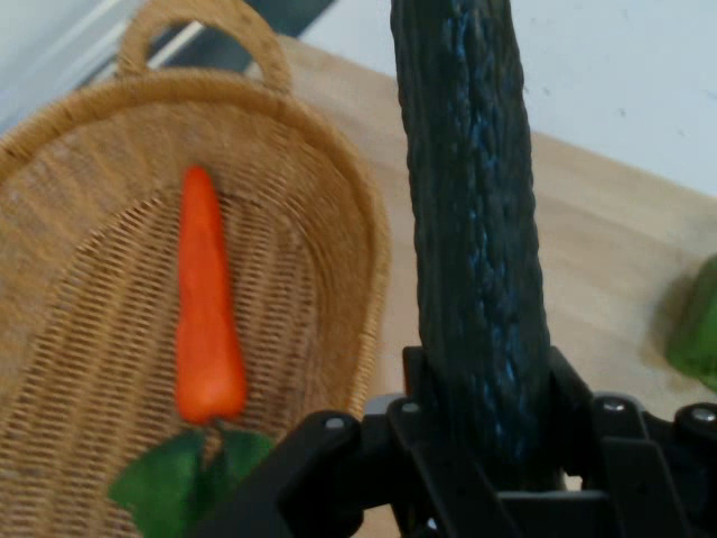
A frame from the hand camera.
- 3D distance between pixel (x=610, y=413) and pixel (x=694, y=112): 419 millimetres
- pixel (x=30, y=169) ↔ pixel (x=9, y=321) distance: 95 millimetres
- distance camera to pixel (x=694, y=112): 481 millimetres
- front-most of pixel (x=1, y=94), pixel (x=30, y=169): pixel (x=30, y=169)
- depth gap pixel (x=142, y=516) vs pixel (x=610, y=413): 204 millimetres
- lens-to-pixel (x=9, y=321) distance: 422 millimetres
